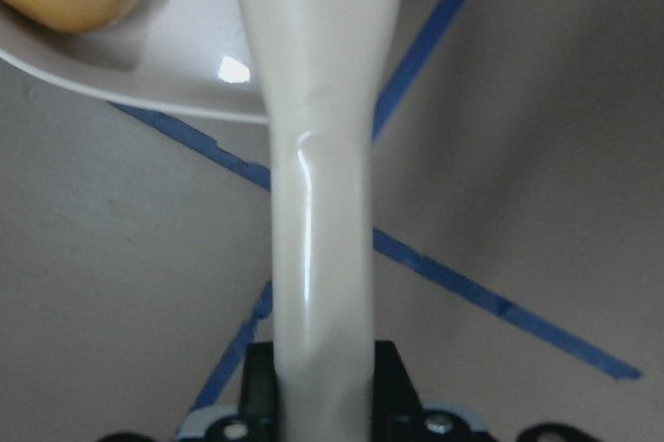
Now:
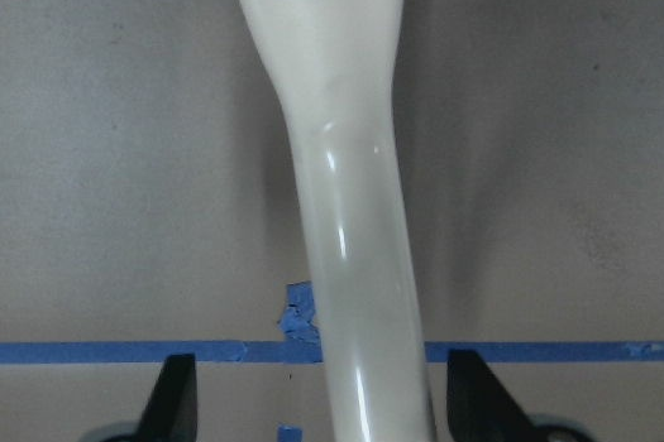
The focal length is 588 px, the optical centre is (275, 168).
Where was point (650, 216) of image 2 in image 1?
out of view
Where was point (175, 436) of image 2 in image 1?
on the gripper
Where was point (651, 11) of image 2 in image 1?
out of view
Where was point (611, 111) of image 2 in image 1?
out of view
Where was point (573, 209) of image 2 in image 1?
out of view
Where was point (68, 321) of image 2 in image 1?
out of view
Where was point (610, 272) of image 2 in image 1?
out of view
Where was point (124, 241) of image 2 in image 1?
out of view
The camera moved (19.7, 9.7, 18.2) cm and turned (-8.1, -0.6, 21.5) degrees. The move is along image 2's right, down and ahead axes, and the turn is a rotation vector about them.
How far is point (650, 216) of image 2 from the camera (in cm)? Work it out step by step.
In image 1: out of view, so can't triangulate
Depth ≈ 21.0 cm
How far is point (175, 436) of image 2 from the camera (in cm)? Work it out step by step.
In image 1: it moves with the camera, so can't triangulate
Depth ≈ 12.1 cm
